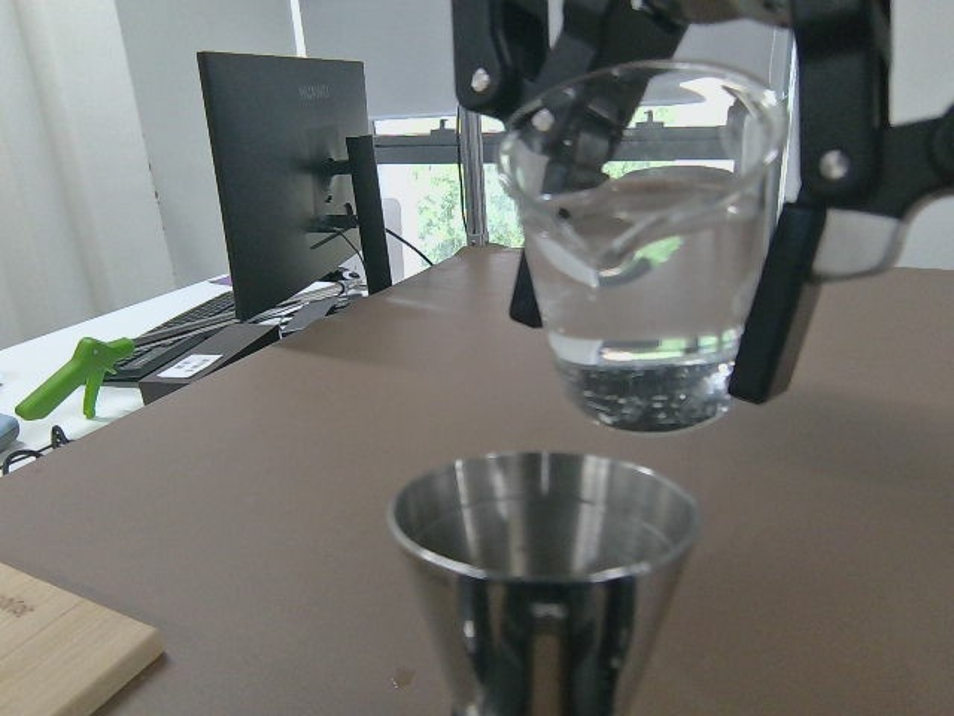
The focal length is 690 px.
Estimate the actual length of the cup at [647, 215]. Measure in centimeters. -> 7.7 cm.
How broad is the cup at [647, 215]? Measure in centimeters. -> 4.7 cm.
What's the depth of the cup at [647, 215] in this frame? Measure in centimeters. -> 13.2 cm.
